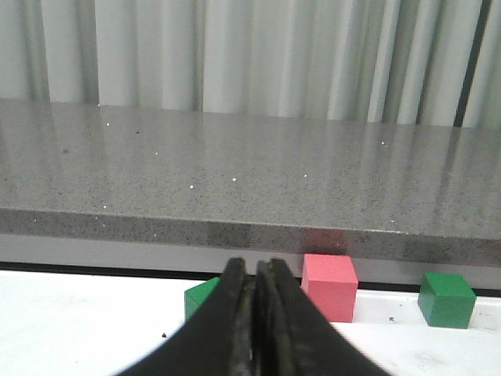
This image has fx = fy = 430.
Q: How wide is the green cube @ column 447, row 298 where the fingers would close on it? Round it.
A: Roughly 7 cm
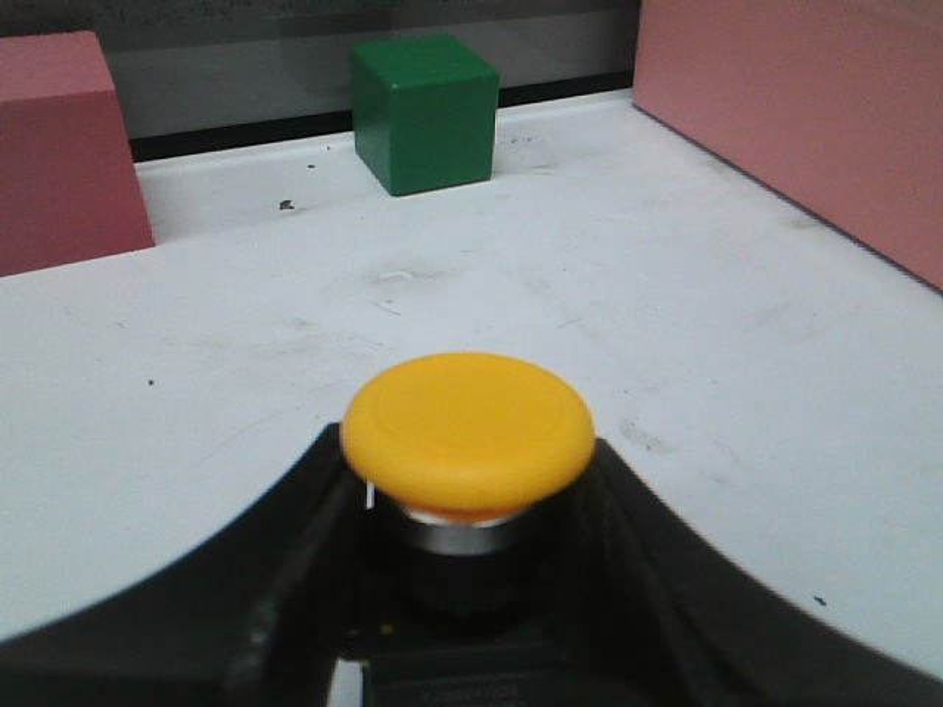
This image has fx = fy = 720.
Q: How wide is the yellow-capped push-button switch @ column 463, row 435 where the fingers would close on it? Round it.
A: Roughly 4 cm
